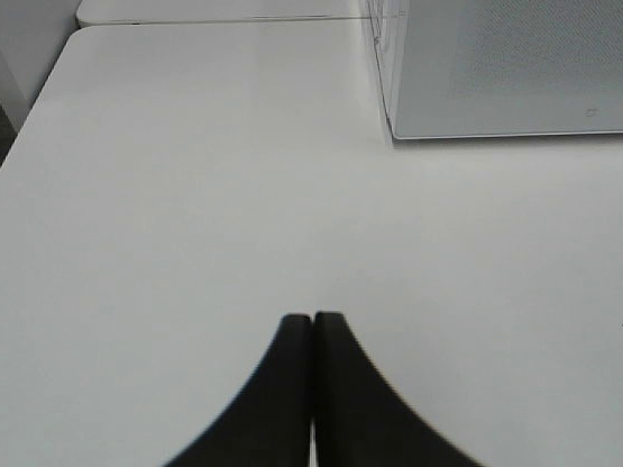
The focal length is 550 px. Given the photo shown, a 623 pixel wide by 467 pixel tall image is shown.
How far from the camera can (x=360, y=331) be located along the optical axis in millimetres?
402

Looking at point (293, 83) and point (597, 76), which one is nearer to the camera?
point (597, 76)

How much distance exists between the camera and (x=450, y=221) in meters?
0.463

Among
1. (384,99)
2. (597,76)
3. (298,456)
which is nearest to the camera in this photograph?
(298,456)

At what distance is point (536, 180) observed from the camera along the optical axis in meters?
0.488

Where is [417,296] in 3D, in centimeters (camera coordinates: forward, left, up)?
(41.9, -7.9, -4.8)

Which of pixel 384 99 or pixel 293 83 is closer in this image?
pixel 384 99

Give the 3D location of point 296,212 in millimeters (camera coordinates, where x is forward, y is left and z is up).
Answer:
(474, 13, 18)

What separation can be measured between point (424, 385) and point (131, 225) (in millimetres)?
269

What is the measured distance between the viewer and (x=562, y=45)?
433 millimetres

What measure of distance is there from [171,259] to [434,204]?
0.225 meters

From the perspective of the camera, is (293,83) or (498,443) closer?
(498,443)

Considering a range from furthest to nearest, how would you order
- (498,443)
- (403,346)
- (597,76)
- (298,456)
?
(597,76)
(403,346)
(498,443)
(298,456)

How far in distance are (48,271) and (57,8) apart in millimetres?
368

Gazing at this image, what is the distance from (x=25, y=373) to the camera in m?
0.388

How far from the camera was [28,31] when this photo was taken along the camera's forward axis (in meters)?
0.580

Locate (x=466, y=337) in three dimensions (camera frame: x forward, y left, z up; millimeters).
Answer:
(397, -110, -73)

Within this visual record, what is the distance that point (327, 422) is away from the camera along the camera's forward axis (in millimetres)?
88

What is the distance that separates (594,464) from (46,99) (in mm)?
581

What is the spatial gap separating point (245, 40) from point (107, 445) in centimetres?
45.9

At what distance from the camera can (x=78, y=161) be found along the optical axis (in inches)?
20.53

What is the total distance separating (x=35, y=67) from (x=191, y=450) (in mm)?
626

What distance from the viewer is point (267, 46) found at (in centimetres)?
63.2
